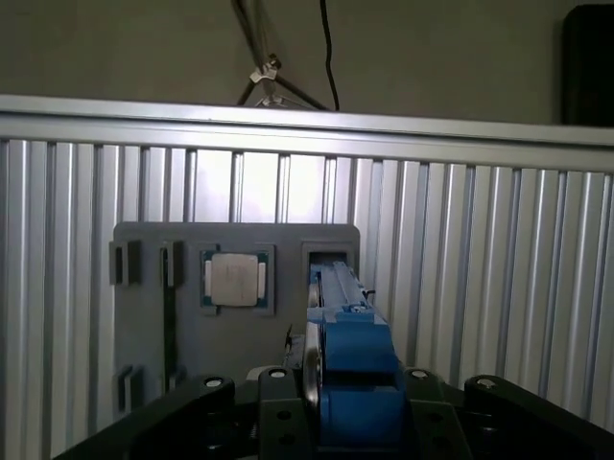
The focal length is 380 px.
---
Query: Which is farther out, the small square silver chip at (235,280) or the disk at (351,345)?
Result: The small square silver chip
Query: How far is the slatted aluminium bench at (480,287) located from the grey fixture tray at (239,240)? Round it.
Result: 0.21m
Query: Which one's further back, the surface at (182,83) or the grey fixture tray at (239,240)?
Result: The surface at (182,83)
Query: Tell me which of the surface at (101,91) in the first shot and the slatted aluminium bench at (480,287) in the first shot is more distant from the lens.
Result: The surface at (101,91) in the first shot
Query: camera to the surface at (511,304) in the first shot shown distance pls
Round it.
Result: 0.33m
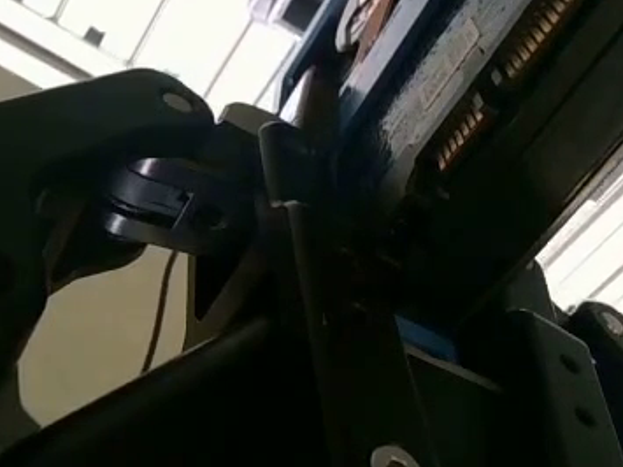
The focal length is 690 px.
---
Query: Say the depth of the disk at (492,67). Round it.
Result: 0.09m
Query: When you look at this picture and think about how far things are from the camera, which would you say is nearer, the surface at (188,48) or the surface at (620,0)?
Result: The surface at (620,0)
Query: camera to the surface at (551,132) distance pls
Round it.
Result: 0.09m
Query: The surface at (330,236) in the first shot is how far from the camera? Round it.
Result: 0.31m
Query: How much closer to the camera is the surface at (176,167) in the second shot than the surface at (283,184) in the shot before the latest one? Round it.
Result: 0.22m
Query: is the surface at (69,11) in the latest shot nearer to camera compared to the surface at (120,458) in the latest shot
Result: No
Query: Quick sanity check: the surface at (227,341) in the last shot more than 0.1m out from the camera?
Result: No
